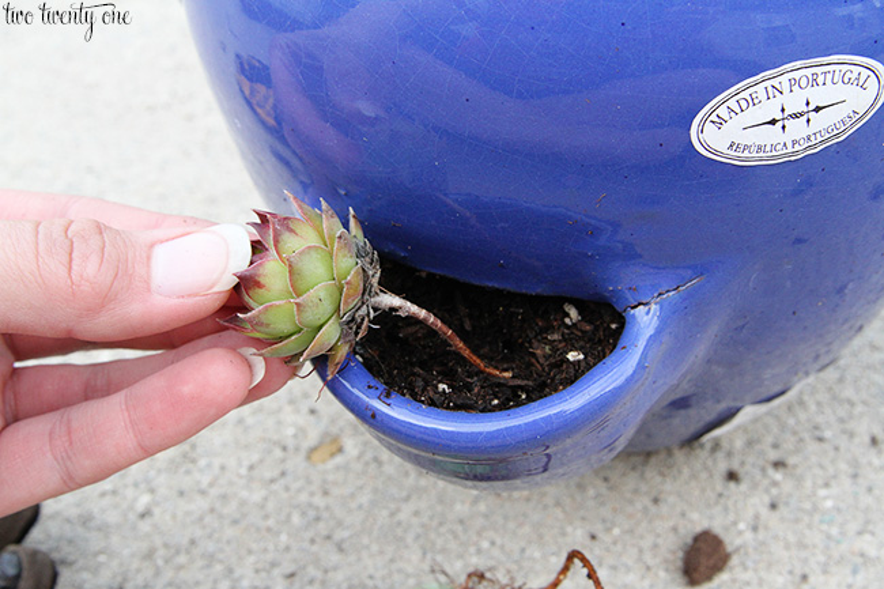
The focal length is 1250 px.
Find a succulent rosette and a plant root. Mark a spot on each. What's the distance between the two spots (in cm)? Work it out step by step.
Succulent rosette: pixel (308, 286), depth ≈ 22.0 cm
Plant root: pixel (437, 327), depth ≈ 23.9 cm
Difference in the image plane ≈ 2.4 cm
Depth difference = 23.9 - 22.0 = 1.9 cm
Straight-line distance = √(difference in the image plane² + depth difference²) = √(2.4² + 1.9²) = 3.1 cm
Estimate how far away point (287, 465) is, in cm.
34.9
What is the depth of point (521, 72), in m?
0.214
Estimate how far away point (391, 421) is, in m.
0.235
